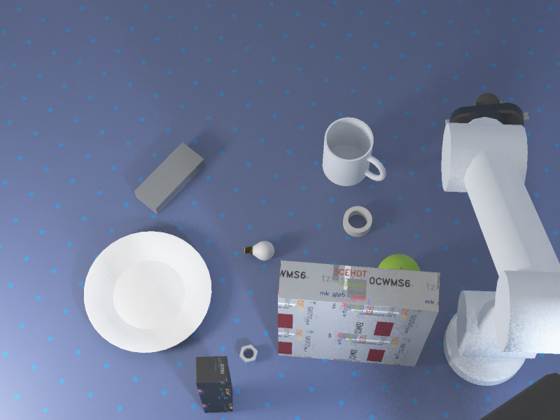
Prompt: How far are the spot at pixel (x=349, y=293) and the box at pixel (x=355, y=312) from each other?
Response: 0.04 meters

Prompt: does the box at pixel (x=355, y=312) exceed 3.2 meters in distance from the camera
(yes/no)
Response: no

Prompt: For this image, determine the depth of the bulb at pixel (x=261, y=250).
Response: 1.75 meters

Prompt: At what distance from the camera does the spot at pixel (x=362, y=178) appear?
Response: 1.83 meters

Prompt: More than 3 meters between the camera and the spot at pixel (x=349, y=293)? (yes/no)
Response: no

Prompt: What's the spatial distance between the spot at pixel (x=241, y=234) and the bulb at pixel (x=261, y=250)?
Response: 0.06 meters

